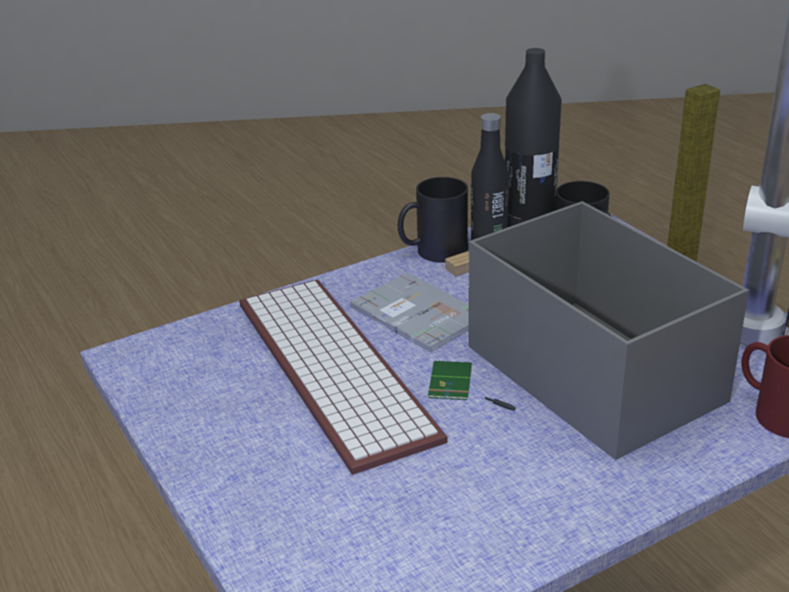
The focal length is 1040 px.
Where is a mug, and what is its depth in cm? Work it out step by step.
Location: (439, 219)
Endpoints: (433, 177), (433, 261)
Size in pixels = 261 − 177 = 84 px
Physical size ≈ 13.8 cm
Distance from the camera = focal length × physical size / size in pixels = 1040 × 13.8 / 84 = 170.9 cm
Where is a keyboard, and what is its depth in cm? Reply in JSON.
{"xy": [341, 377], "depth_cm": 139.5}
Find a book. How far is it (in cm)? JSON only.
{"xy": [415, 311], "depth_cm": 154.0}
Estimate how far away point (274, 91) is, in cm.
451.5
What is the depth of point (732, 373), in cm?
132.2
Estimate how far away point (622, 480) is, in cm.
122.8
